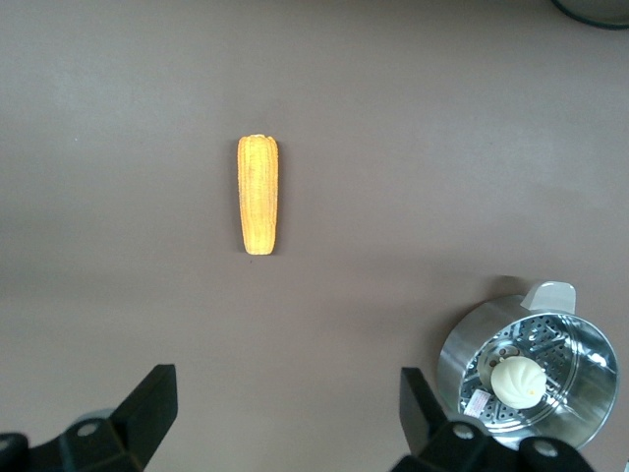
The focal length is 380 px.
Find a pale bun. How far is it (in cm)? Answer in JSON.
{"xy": [517, 382], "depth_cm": 55.9}
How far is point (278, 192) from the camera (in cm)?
52.2
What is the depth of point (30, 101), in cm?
47.4
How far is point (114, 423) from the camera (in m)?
0.112
